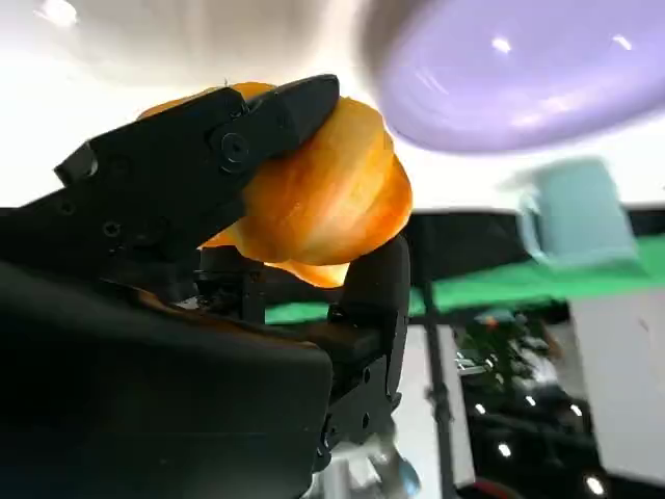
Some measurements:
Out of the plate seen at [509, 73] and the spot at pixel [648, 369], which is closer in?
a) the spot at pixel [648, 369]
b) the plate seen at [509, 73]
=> b
